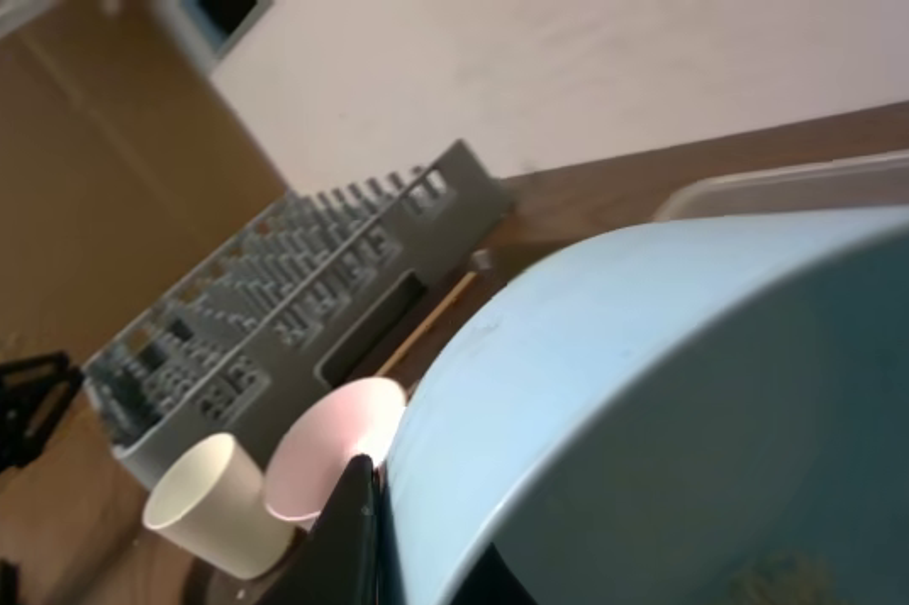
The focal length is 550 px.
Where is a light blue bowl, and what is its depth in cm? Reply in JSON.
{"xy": [596, 375], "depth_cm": 6.2}
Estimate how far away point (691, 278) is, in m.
0.07
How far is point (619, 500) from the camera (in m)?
0.13
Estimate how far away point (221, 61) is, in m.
1.03
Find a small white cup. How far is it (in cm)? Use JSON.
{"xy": [204, 510], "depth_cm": 34.7}
